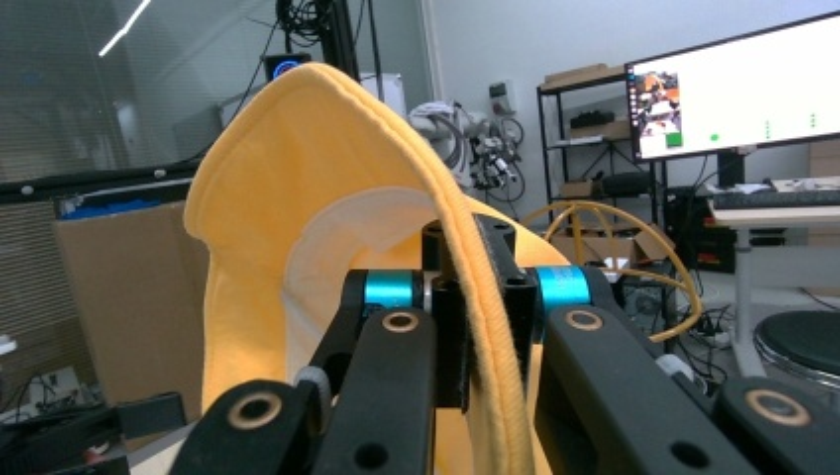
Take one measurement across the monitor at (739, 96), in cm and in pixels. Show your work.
True span ~ 34.5 cm
Endpoints: (730, 40), (747, 147)
Span in the image = sqrt((747 - 730)**2 + (147 - 40)**2) = 108 px
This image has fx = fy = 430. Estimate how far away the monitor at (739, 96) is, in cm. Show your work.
Distance = focal length * true span / span in the image = 430 * 34.5 / 108 = 137.4 cm
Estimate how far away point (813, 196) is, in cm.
120.6
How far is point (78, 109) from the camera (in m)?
2.087
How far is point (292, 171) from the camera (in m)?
0.182
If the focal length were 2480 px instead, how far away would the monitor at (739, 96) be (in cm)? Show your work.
Distance = focal length * true span / span in the image = 2480 * 34.5 / 108 = 792.2 cm
